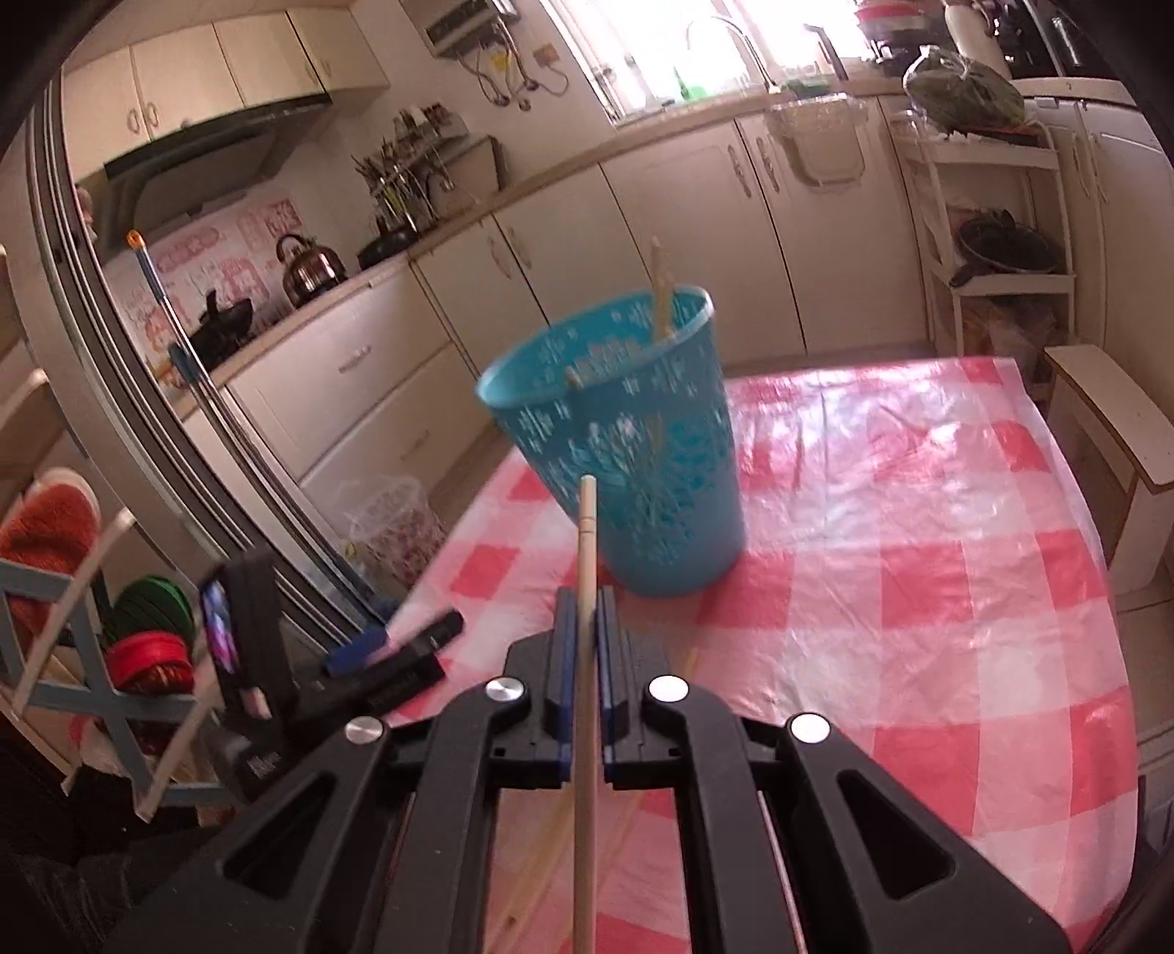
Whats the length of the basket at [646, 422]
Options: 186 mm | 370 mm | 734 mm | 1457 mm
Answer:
186 mm
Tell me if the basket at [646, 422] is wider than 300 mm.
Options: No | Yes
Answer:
No
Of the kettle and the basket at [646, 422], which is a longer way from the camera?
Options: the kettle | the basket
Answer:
the kettle
